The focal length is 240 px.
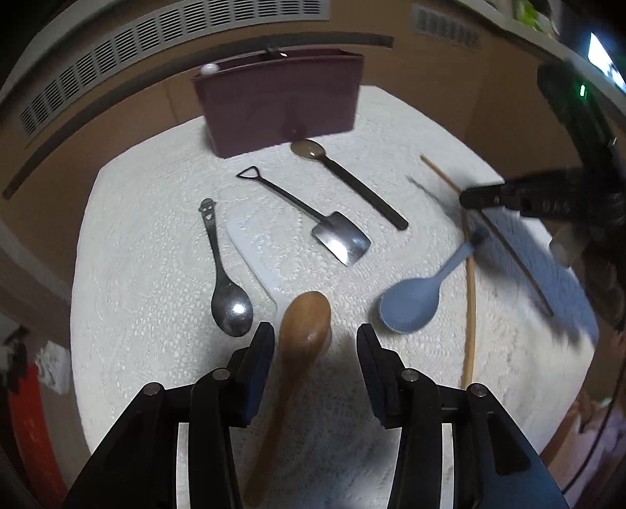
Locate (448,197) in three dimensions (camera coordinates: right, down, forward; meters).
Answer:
(0.138, -0.069, 0.214)

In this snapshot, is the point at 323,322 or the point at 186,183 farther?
the point at 186,183

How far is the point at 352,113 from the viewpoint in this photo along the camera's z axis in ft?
0.82

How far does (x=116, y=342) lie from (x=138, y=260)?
76mm

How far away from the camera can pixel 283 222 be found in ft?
0.63

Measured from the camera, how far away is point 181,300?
0.16m

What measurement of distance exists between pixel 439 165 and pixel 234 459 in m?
0.34

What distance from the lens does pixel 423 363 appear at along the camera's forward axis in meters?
0.14

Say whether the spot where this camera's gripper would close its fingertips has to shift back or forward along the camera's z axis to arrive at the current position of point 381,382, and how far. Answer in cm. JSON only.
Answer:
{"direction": "back", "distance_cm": 5.5}

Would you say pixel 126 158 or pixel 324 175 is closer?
pixel 324 175

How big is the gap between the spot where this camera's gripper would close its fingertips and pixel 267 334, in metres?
0.03

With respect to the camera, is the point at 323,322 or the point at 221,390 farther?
the point at 323,322

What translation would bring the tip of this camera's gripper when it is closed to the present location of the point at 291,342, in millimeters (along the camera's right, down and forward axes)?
(-12, 9, 0)

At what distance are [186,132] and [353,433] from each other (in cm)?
41.1

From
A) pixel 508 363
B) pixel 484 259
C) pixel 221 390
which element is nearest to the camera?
pixel 221 390

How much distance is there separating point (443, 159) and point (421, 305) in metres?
0.21

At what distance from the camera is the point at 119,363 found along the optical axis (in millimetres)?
129

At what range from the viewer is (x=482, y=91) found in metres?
0.47

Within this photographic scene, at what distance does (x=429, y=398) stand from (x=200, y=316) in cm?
14.7

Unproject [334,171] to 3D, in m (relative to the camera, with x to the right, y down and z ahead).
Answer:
(0.020, -0.091, 0.223)

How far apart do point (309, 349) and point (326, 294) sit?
0.146 ft

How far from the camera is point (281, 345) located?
0.13 metres

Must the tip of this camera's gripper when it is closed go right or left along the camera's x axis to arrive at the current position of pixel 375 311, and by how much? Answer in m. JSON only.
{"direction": "right", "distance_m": 0.042}

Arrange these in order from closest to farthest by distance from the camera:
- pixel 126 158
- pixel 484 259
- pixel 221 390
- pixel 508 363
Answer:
pixel 221 390 → pixel 508 363 → pixel 484 259 → pixel 126 158

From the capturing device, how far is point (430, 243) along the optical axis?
0.18 meters

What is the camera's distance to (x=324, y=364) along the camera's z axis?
0.453 ft

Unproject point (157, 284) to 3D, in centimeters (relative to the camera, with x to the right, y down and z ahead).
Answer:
(-12.6, 1.5, 16.4)
